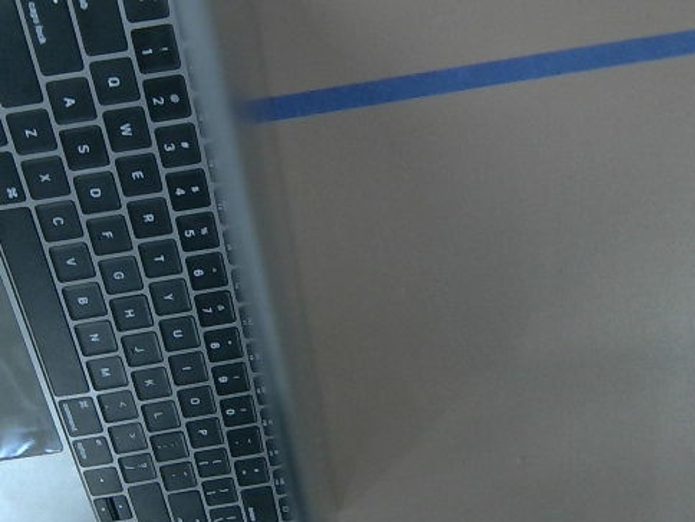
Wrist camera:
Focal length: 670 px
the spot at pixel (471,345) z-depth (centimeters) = 33.1
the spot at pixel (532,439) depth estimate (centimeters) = 35.6
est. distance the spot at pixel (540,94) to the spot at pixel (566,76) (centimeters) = 1.2
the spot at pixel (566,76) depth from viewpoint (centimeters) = 28.7
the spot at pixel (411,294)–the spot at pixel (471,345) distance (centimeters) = 4.3
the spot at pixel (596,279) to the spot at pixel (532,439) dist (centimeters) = 9.4
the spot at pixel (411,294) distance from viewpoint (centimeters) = 31.7
